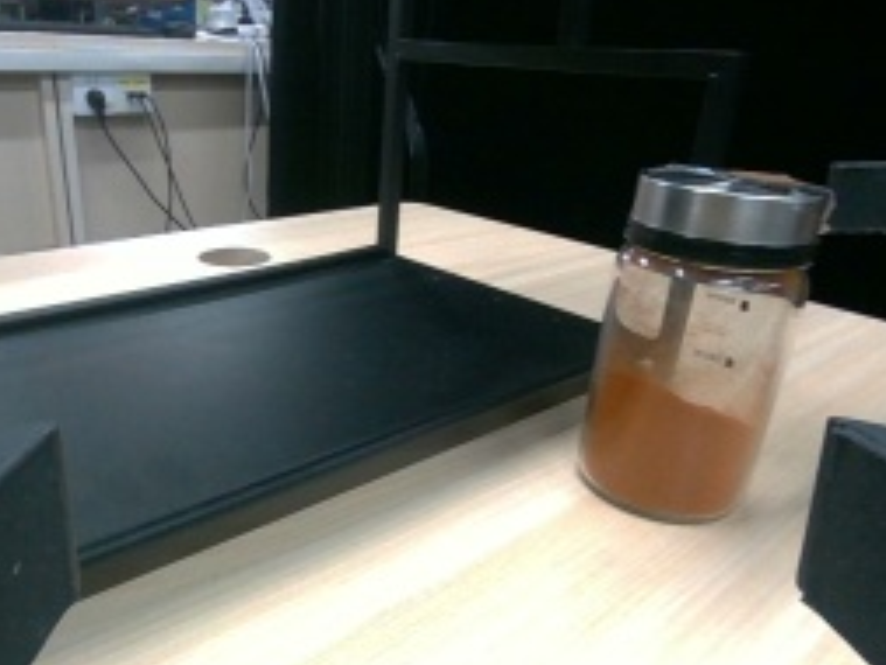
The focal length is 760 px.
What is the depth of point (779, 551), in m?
0.253
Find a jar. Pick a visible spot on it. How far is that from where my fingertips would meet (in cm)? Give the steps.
Where the fingertips would meet: pixel (439, 440), depth ≈ 11.4 cm
Jar: pixel (698, 341), depth ≈ 22.7 cm
Ahead = object depth - fingertip depth = 22.7 - 11.4 = 11.3 cm
Right of the fingertips ≈ 8.7 cm
Down from the fingertips ≈ -2.2 cm
Total distance = sqrt(ahead^2 + right^2 + down^2) = sqrt(11.3^2 + 8.7^2 + (-2.2)^2) = 14.4 cm
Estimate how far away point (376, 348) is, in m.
0.367
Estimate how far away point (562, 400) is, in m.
0.345
